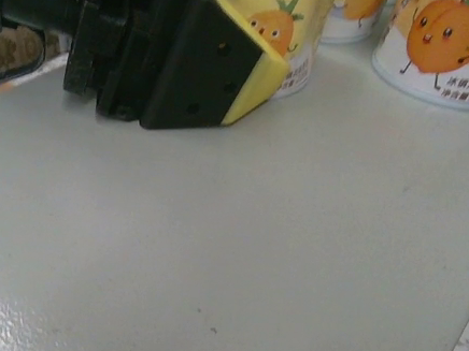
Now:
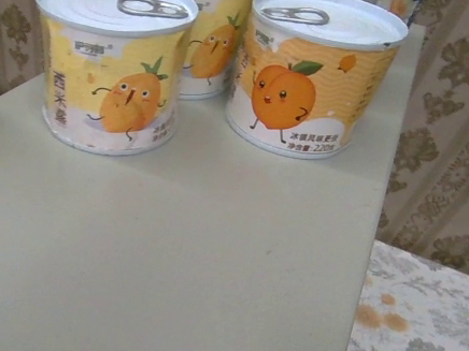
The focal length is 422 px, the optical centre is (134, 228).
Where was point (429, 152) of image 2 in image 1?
out of view
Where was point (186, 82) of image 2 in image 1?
[334, 23]
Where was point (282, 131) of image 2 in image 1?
[438, 76]
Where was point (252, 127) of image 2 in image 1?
[402, 72]
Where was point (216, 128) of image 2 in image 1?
[360, 72]
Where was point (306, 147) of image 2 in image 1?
[464, 95]
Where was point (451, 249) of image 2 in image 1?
out of view
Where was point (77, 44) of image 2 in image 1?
out of view
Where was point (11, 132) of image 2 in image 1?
hidden
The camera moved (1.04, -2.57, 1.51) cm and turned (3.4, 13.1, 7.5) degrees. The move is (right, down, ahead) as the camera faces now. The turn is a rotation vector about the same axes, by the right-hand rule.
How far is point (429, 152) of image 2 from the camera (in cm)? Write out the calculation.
Same point in image 1: out of view, so can't triangulate
Depth ≈ 59.3 cm
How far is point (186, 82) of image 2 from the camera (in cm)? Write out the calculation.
Same point in image 1: (334, 23)
Lens distortion: small
Without the rotation = (334, 23) rotated by (-3.4, -13.1, -7.5) degrees = (199, 50)
Disparity in y = 50 - 82 = -32 px
Pixels from centre = 50 - 228 = -178 px
Depth = (focal length · move down - pixels from centre · move ahead) / disparity = (422 · (-2.57) - (-178) · 1.51) / (-32) = (-1084.54 - (-268.78)) / (-32) = -815.76 / (-32) = 25.5 cm
